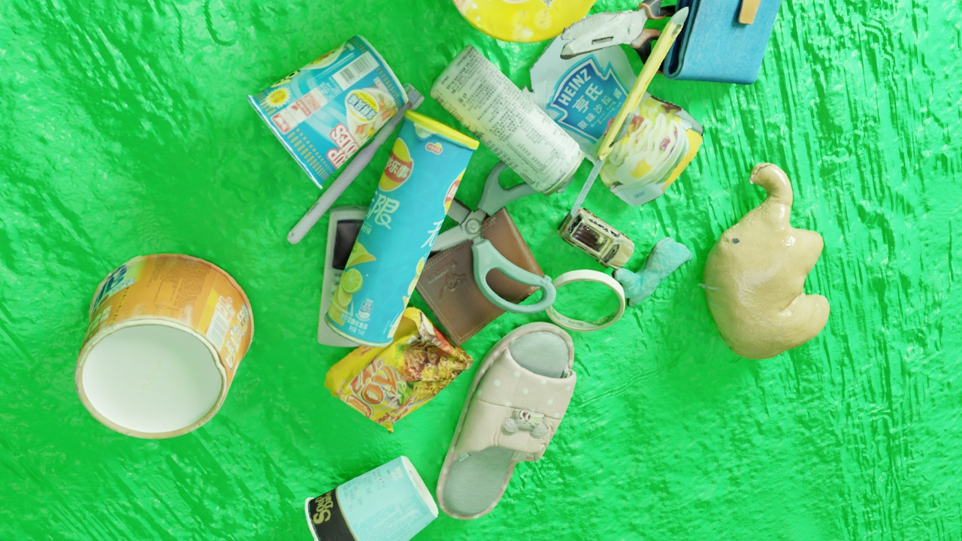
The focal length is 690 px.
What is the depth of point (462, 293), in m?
0.699
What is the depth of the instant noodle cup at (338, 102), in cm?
59.0
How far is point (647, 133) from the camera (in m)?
0.658
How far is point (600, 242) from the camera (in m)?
0.713
